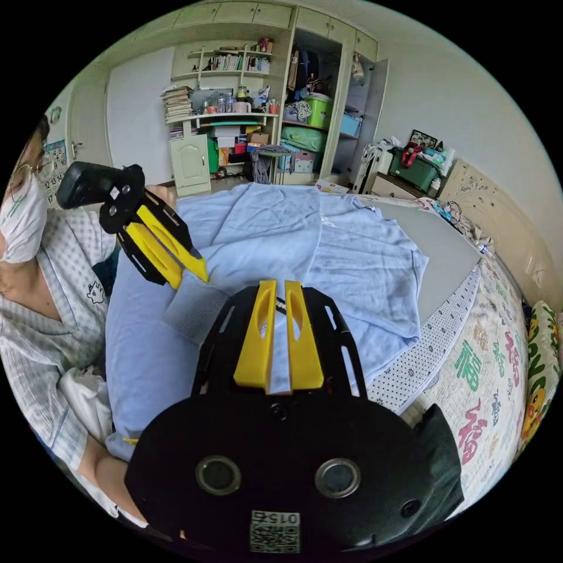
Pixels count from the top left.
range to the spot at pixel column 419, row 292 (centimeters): 26.9
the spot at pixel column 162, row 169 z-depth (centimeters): 179.9
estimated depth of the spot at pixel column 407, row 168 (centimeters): 134.9
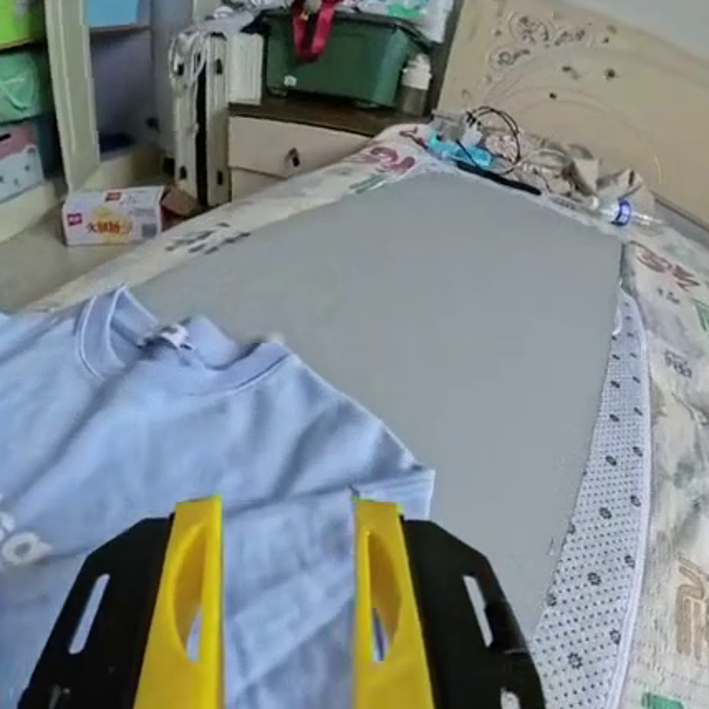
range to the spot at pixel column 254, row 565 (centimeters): 26.3
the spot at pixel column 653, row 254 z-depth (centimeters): 120.9
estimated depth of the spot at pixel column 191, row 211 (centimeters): 212.1
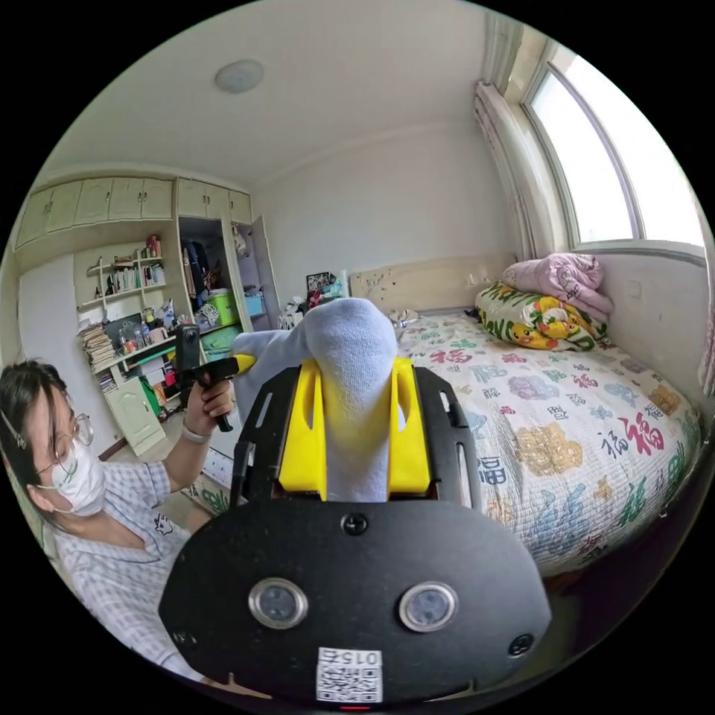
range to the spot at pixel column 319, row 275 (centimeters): 307.2
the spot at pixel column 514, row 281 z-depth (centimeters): 139.5
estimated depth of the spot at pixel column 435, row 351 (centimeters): 135.9
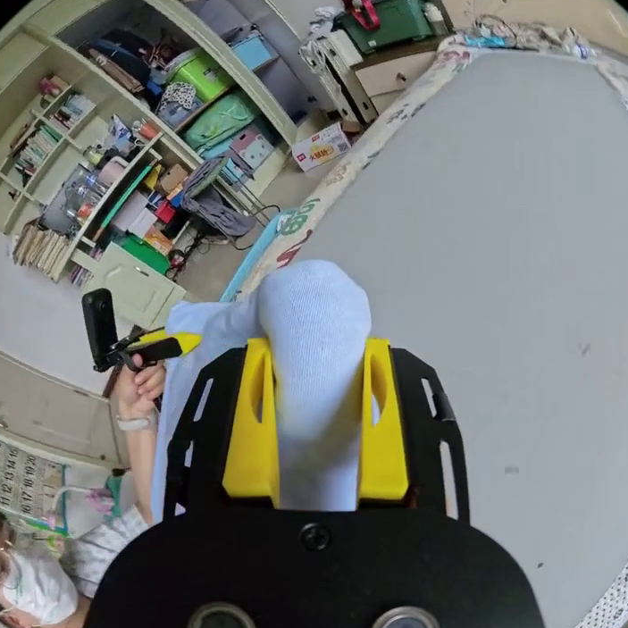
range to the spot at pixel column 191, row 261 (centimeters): 245.0
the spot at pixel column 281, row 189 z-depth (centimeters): 209.0
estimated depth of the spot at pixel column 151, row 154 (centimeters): 164.5
